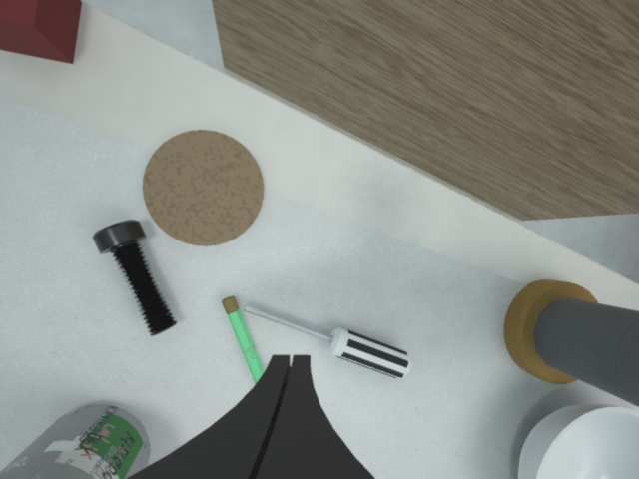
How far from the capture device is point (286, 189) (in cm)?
28.4

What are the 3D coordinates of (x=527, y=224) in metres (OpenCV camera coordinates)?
(0.716, -0.053, 1.213)

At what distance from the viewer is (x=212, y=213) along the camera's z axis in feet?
0.880

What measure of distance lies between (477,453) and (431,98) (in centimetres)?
66.0

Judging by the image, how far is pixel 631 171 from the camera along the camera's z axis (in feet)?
2.297

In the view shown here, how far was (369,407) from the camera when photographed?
295mm

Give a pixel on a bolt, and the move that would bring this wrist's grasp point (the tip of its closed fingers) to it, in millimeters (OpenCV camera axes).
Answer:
[133,265], offset (-118, -22, 134)

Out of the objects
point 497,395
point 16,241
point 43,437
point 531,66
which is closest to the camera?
point 43,437

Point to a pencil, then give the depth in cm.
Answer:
(243,337), 26.7 cm

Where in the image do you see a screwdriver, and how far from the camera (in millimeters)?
(350, 346), 269 millimeters

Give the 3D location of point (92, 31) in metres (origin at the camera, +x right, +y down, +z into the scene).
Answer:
(-0.166, -0.153, 0.259)

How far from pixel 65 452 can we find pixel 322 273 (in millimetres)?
194

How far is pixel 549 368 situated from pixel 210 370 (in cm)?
28.4

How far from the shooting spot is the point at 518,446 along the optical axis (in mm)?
320

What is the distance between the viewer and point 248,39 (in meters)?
0.826

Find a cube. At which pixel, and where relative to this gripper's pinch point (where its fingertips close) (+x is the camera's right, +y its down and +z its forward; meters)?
(40, 28), offset (-0.163, -0.170, 0.110)

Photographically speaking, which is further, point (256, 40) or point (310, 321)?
point (256, 40)

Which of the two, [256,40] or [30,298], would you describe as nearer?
[30,298]

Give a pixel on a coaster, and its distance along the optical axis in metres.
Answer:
(203, 188), 0.267 metres

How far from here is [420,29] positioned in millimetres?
576

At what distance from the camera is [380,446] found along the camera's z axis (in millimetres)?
297

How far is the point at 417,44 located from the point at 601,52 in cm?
26.4

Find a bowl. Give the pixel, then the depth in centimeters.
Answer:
(583,444), 32.8 centimeters
